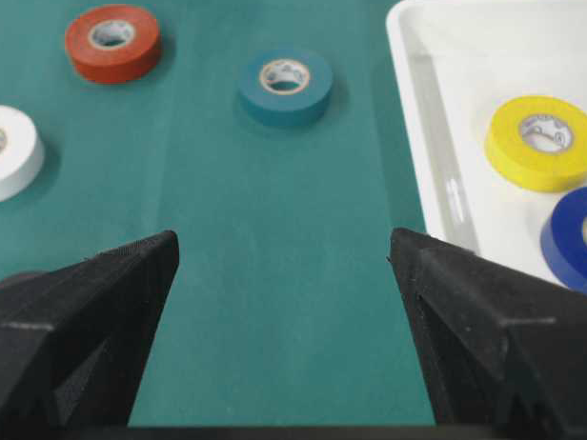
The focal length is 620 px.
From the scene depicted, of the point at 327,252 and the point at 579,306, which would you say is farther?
the point at 327,252

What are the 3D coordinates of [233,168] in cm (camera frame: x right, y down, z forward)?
(-4.1, -3.6, 43.2)

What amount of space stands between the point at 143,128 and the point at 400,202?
194 mm

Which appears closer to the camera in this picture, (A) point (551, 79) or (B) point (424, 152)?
(B) point (424, 152)

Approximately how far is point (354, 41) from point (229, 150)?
0.152 metres

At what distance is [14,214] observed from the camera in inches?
16.13

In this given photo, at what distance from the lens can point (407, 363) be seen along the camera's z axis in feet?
1.148

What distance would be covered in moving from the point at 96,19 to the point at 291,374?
331 mm

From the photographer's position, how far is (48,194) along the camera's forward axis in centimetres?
41.9

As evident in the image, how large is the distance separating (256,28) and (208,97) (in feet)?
0.291

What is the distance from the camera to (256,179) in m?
0.426

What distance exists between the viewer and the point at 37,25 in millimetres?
522

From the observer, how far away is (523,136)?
1.439ft

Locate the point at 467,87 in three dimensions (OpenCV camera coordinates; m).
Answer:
(0.133, -0.102, 0.477)

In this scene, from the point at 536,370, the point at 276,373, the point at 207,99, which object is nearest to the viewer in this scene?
the point at 536,370

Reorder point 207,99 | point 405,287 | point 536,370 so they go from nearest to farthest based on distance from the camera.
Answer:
point 536,370, point 405,287, point 207,99

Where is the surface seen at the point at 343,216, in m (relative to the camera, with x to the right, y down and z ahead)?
(0.033, -0.002, 0.408)

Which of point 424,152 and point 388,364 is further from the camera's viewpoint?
point 424,152

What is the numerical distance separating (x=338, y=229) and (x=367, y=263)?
31 millimetres

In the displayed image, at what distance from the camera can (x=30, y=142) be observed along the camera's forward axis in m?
0.421

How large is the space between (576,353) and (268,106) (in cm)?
38.3

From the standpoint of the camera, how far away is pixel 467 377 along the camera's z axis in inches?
4.75

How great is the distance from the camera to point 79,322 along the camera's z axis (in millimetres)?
100
